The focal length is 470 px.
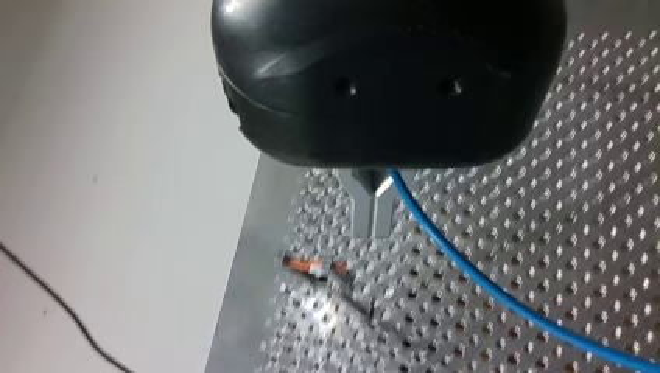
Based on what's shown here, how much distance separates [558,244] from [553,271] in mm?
22

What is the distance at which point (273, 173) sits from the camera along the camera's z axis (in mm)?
476

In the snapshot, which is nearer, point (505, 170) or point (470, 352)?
point (470, 352)

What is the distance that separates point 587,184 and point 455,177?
10.5 centimetres

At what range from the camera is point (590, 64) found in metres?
0.438

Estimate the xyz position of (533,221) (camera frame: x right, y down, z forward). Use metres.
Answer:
(0.162, 0.017, 0.390)

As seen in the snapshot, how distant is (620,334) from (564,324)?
0.037 m

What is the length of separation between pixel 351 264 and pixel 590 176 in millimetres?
213

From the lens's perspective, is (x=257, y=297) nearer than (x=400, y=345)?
No

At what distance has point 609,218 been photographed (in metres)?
0.375

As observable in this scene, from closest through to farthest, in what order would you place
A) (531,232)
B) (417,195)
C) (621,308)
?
(621,308) < (531,232) < (417,195)

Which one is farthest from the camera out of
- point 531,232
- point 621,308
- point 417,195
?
point 417,195

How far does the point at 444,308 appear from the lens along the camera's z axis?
14.88 inches

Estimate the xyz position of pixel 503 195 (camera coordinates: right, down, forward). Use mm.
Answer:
(144, -5, 406)

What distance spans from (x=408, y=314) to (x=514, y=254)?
9.8cm

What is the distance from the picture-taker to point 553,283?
36.7 centimetres

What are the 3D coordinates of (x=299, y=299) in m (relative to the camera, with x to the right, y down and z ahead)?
(-0.031, 0.086, 0.413)

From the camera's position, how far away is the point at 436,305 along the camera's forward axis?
0.381 meters

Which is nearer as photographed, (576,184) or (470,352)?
(470,352)

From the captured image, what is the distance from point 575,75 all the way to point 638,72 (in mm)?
52

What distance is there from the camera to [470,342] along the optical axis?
0.365 m

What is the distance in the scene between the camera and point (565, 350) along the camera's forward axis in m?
0.347

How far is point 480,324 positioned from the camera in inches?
14.44
